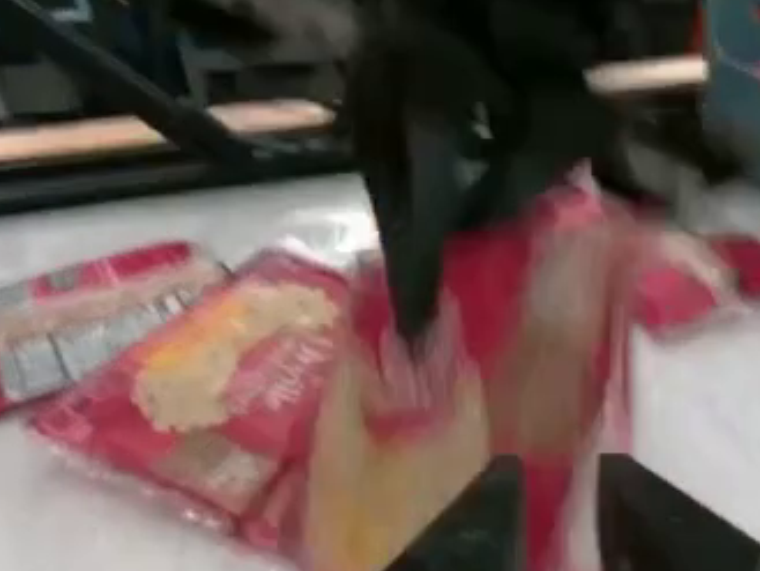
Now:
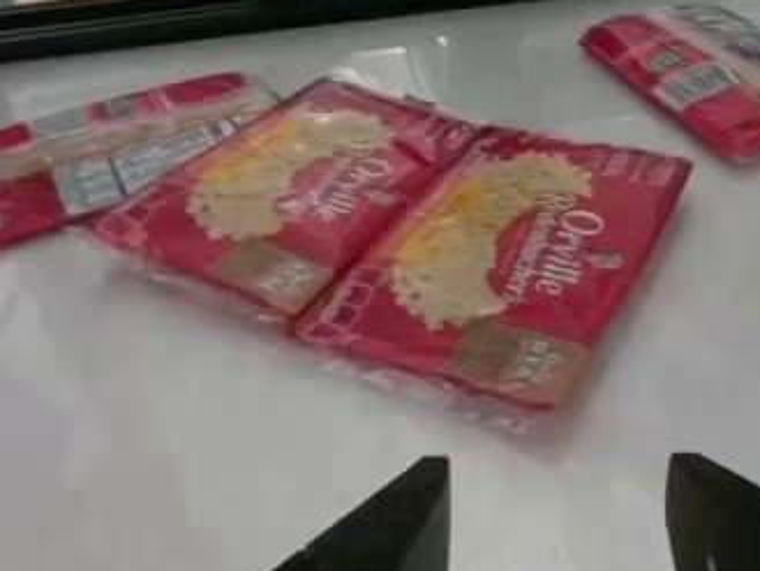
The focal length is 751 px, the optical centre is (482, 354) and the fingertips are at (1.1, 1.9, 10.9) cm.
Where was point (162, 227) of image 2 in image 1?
[107, 419]
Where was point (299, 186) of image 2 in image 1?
[245, 370]
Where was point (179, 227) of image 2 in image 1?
[123, 419]
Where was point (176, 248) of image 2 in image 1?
[120, 442]
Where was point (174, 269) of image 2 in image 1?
[117, 466]
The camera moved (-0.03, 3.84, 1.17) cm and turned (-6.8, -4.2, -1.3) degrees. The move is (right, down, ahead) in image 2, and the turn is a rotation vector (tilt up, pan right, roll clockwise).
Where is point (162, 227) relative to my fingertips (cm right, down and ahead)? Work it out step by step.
Match in image 1: (107, 419)
Lens distortion: small
Without the rotation = (107, 419) rotated by (6.8, 4.2, 1.3) degrees = (174, 321)
Disparity in y = 321 - 227 = 94 px
Pixels from centre = 321 - 354 = -33 px
Depth = (focal length * move down - pixels from centre * move ahead) / disparity = (751 * 3.84 - (-33) * 1.17) / 94 = (2883.84 - (-38.61)) / 94 = 2922.45 / 94 = 31.1 cm
Right of the camera = (x - centre x) * depth / focal length = (162 - 482) * 31.1 / 751 = -13.3 cm
Down from the camera = (y - centre y) * depth / focal length = (227 - 354) * 31.1 / 751 = -5.3 cm
From the fingertips = (right, down, depth) - fingertips = (-13.3, -5.3, 31.1) - (1.1, 1.9, 10.9) = (-14.4, -7.2, 20.2) cm
Would closing now pinch that exact spot? no
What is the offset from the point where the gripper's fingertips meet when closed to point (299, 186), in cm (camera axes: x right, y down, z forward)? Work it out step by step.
Match in image 1: (245, 370)
Lens distortion: small
Without the rotation = (245, 370) rotated by (6.8, 4.2, 1.3) degrees = (304, 276)
Disparity in y = 276 - 186 = 90 px
Pixels from centre = 276 - 354 = -78 px
Depth = (focal length * move down - pixels from centre * move ahead) / disparity = (751 * 3.84 - (-78) * 1.17) / 90 = (2883.84 - (-91.26)) / 90 = 2975.1 / 90 = 33.1 cm
Right of the camera = (x - centre x) * depth / focal length = (299 - 482) * 33.1 / 751 = -8.1 cm
Down from the camera = (y - centre y) * depth / focal length = (186 - 354) * 33.1 / 751 = -7.4 cm
From the fingertips = (right, down, depth) - fingertips = (-8.1, -7.4, 33.1) - (1.1, 1.9, 10.9) = (-9.2, -9.3, 22.2) cm
Would closing now pinch that exact spot? no
